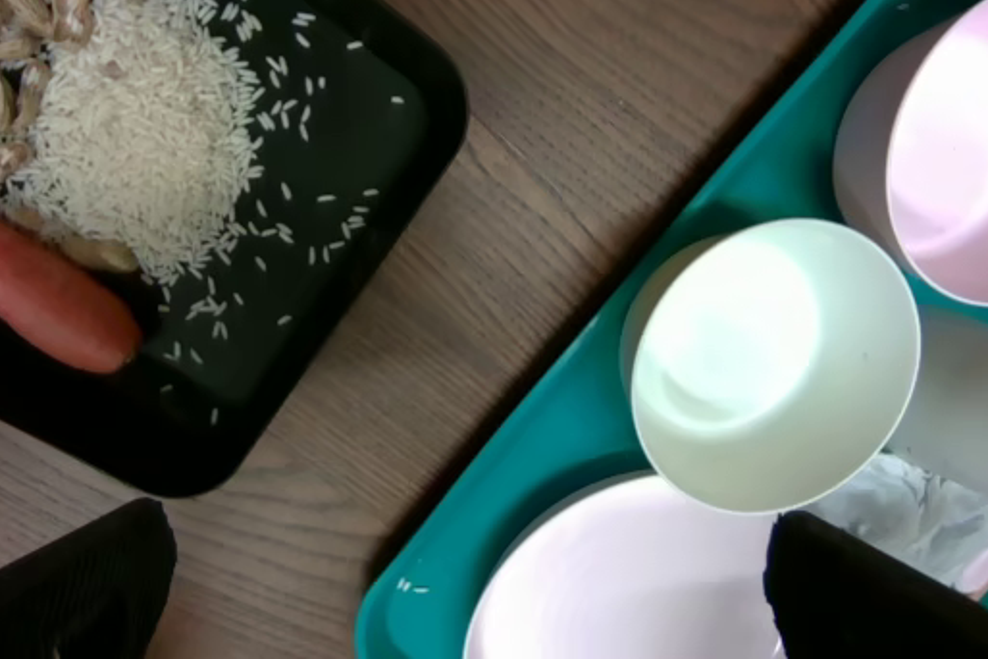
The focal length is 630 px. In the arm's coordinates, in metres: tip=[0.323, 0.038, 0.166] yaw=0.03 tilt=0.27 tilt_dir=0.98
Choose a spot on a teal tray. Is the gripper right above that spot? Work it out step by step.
Teal tray: pixel (561, 446)
Going straight down, the gripper lands at: (402, 298)
Error right in the image: about 0.071 m
Error up in the image: about -0.070 m
Image right, in the arm's axes = (cos(yaw), sin(yaw)) = (cos(0.03), sin(0.03)) = (1.000, 0.030)
Image up, in the arm's axes = (-sin(yaw), cos(yaw)) = (-0.030, 1.000)
Move = error right * image right + error up * image up = 0.071 * (1.000, 0.030) + (-0.070) * (-0.030, 1.000) = (0.073, -0.068) m
Target = tip + move = (0.323, 0.038) + (0.073, -0.068) = (0.396, -0.030) m
Length of the move = sqrt(0.073^2 + (-0.068)^2) = 0.100 m
Lined up (within 0.02 m)? 0.100 >= 0.02, so no
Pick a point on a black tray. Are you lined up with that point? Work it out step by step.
Black tray: pixel (137, 430)
Going straight down, the gripper lands at: (402, 298)
Error right in the image: about -0.106 m
Error up in the image: about -0.048 m
Image right, in the arm's axes = (cos(yaw), sin(yaw)) = (cos(0.03), sin(0.03)) = (1.000, 0.030)
Image up, in the arm's axes = (-sin(yaw), cos(yaw)) = (-0.030, 1.000)
Move = error right * image right + error up * image up = -0.106 * (1.000, 0.030) + (-0.048) * (-0.030, 1.000) = (-0.105, -0.051) m
Target = tip + move = (0.323, 0.038) + (-0.105, -0.051) = (0.218, -0.013) m
Length of the move = sqrt((-0.105)^2 + (-0.051)^2) = 0.117 m
Lined up (within 0.02 m)? 0.117 >= 0.02, so no
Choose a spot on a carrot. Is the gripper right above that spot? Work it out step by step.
Carrot: pixel (43, 295)
Going straight down, the gripper lands at: (402, 298)
Error right in the image: about -0.127 m
Error up in the image: about 0.010 m
Image right, in the arm's axes = (cos(yaw), sin(yaw)) = (cos(0.03), sin(0.03)) = (1.000, 0.030)
Image up, in the arm's axes = (-sin(yaw), cos(yaw)) = (-0.030, 1.000)
Move = error right * image right + error up * image up = -0.127 * (1.000, 0.030) + 0.010 * (-0.030, 1.000) = (-0.127, 0.006) m
Target = tip + move = (0.323, 0.038) + (-0.127, 0.006) = (0.196, 0.044) m
Length of the move = sqrt((-0.127)^2 + 0.006^2) = 0.127 m
Lined up (within 0.02 m)? 0.127 >= 0.02, so no
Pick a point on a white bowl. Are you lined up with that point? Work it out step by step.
White bowl: pixel (775, 361)
Going straight down, the gripper lands at: (402, 298)
Error right in the image: about 0.168 m
Error up in the image: about -0.031 m
Image right, in the arm's axes = (cos(yaw), sin(yaw)) = (cos(0.03), sin(0.03)) = (1.000, 0.030)
Image up, in the arm's axes = (-sin(yaw), cos(yaw)) = (-0.030, 1.000)
Move = error right * image right + error up * image up = 0.168 * (1.000, 0.030) + (-0.031) * (-0.030, 1.000) = (0.169, -0.026) m
Target = tip + move = (0.323, 0.038) + (0.169, -0.026) = (0.492, 0.012) m
Length of the move = sqrt(0.169^2 + (-0.026)^2) = 0.171 m
Lined up (within 0.02 m)? 0.171 >= 0.02, so no
